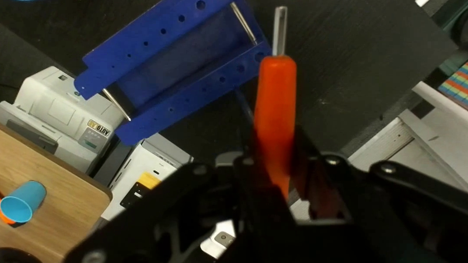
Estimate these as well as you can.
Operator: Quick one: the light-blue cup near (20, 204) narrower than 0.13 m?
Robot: Yes
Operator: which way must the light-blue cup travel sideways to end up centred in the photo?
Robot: Right
